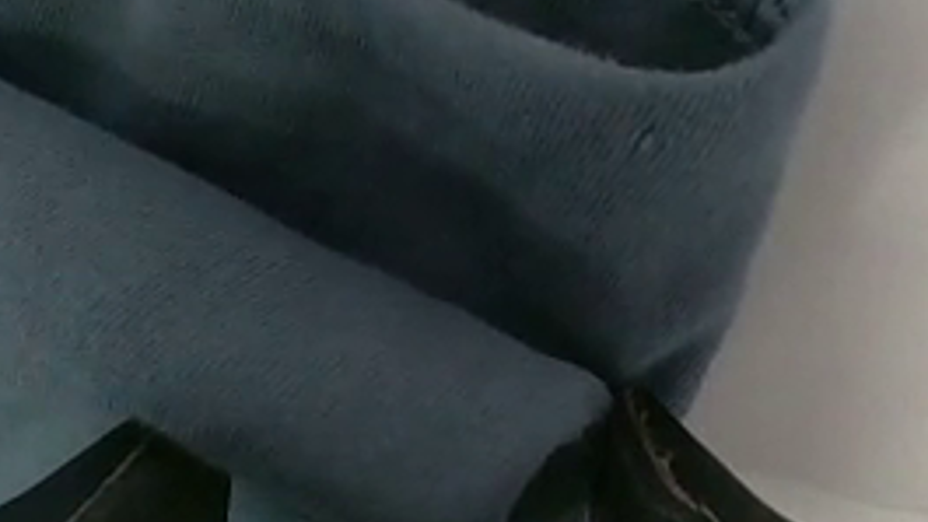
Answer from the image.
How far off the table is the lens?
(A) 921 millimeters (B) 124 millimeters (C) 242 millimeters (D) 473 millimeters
(B) 124 millimeters

